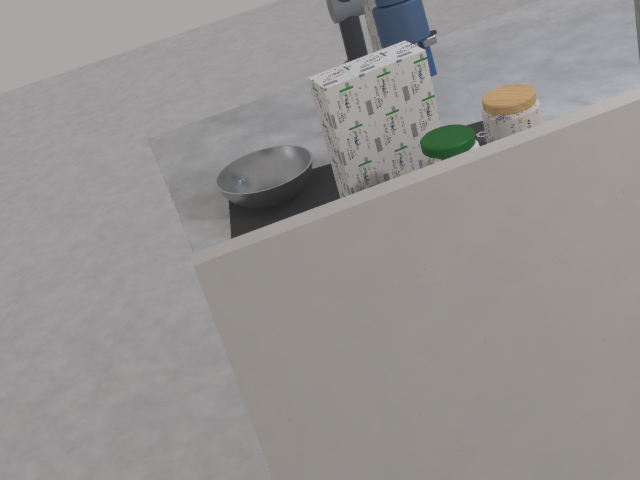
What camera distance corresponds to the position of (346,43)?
1827mm

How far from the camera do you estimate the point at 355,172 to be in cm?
132.6

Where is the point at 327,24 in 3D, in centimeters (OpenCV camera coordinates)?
(4.0, -115.9, 513.5)

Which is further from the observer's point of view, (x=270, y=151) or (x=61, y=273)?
(x=61, y=273)

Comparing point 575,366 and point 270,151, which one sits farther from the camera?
point 270,151

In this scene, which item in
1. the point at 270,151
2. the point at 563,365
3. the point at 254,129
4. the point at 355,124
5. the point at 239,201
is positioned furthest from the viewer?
the point at 254,129

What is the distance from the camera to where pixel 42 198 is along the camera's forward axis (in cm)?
402.1

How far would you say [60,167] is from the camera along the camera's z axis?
4.285m

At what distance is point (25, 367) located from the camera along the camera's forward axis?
9.471 ft

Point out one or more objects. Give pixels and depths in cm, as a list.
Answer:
- box [375,115]: 130.3 cm

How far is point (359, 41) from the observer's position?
1.821 meters

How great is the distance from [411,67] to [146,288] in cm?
199.2

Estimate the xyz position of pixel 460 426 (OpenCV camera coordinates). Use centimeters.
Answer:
(12.6, 16.7, 85.7)

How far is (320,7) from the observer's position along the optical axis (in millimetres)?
5452

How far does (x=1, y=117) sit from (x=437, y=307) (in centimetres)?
479.6

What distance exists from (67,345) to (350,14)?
63.06 inches

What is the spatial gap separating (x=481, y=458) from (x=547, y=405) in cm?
7.8

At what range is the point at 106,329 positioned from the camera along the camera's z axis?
2.960 m
